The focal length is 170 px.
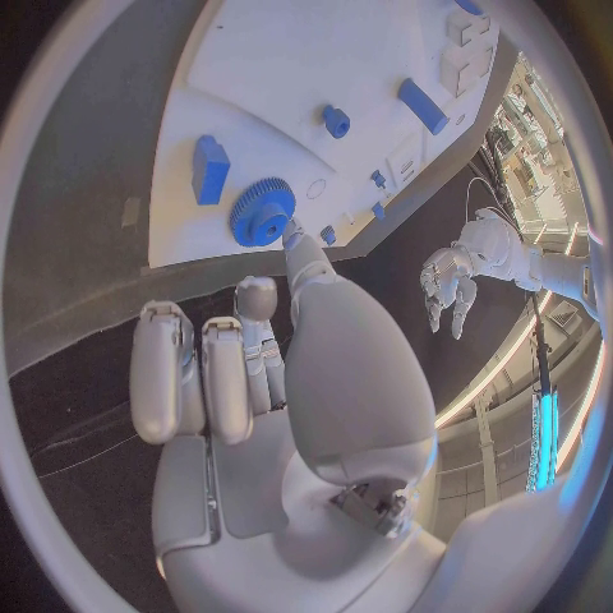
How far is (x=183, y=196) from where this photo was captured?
0.086 meters

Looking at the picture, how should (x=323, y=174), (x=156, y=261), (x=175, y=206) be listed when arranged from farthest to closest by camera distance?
(x=323, y=174) > (x=156, y=261) > (x=175, y=206)

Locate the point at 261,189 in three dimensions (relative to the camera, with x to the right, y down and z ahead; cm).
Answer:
(-3.0, -7.0, 11.6)

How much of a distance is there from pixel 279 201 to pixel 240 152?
0.049 metres

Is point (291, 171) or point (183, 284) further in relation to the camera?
point (183, 284)

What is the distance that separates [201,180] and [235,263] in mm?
143

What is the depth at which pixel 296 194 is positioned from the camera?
15.7cm

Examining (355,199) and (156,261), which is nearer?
(156,261)

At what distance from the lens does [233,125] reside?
0.230 feet

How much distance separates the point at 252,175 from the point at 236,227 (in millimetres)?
36

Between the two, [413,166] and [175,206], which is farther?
[413,166]

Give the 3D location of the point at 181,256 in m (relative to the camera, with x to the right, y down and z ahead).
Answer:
(-0.105, -0.035, 0.128)

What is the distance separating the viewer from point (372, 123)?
113mm

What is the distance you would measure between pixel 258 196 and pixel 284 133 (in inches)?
1.60

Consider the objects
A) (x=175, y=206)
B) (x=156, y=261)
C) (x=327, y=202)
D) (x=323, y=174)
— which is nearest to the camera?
(x=175, y=206)

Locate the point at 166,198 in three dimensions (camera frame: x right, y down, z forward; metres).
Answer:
(-0.083, -0.053, 0.079)

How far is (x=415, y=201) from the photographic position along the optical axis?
450 mm

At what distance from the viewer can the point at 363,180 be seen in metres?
0.199

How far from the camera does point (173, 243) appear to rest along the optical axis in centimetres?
11.0

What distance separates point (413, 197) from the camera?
395 millimetres

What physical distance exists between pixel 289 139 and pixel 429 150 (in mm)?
261

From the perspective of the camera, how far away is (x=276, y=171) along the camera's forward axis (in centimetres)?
11.8
